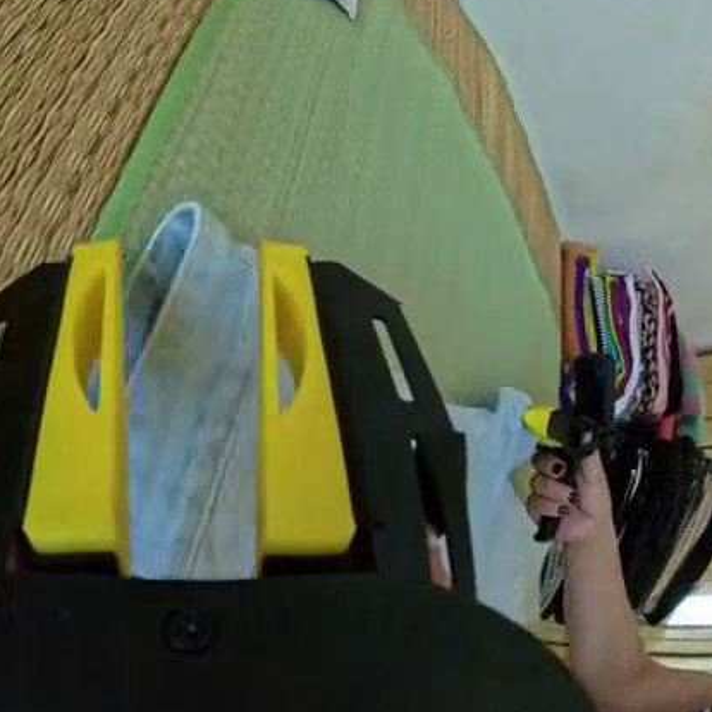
(1) Does the point at (x=81, y=513) lie beyond 10 centimeters of the camera? True or false?
Solution: false
(2) What depth does the camera see the point at (x=246, y=623) at?
Solution: 5.3 centimeters
(3) Calculate the distance from the point at (x=24, y=659) to the point at (x=246, y=623).
Solution: 2.6 centimeters
(4) Estimate the camera's range to the point at (x=24, y=659).
Solution: 4.1 centimeters
(5) Camera distance of the point at (x=448, y=633)?
Solution: 5.9 centimeters
(6) How far off is the point at (x=238, y=656) from whoever took this picture?
Solution: 5.0 centimeters
(7) Say the depth of the point at (x=110, y=680).
Solution: 4.4 centimeters
(8) Estimate depth: the point at (x=150, y=675).
Solution: 4.6 centimeters
